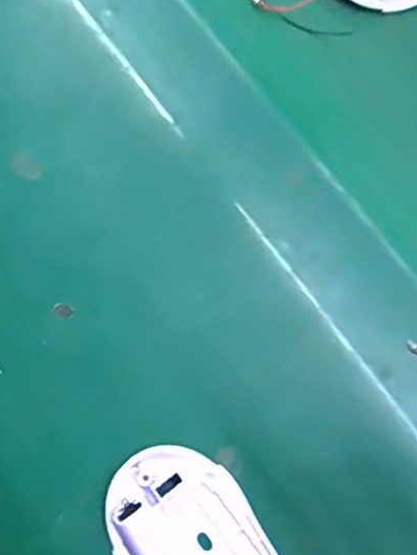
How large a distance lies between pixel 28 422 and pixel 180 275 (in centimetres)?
10.6

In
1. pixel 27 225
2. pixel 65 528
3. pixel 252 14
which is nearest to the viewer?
pixel 65 528

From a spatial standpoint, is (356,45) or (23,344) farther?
(356,45)

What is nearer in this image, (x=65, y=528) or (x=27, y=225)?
(x=65, y=528)

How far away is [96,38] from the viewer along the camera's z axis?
34.5 centimetres

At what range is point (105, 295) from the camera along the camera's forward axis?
31.8cm

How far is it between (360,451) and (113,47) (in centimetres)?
25.2

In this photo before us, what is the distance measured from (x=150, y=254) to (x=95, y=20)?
0.141m

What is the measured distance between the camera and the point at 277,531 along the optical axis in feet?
0.957

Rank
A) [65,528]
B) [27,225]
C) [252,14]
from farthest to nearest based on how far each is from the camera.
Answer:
[252,14] > [27,225] > [65,528]

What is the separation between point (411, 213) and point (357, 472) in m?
0.146

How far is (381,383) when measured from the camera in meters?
0.308

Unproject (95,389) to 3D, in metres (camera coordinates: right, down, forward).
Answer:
(-0.057, 0.056, 0.309)

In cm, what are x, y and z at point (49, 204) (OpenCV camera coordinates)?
(-8.5, -3.9, 32.4)

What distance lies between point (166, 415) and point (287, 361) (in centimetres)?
6.5

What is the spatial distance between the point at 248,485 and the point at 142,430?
0.186 ft

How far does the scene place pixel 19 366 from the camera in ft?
1.013

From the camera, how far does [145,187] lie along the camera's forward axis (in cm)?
32.9

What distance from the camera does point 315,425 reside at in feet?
0.991

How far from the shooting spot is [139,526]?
11.13 inches

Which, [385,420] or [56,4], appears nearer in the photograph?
[385,420]

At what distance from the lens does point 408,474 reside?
0.299 m

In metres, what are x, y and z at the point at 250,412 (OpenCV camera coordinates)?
(0.020, 0.066, 0.304)
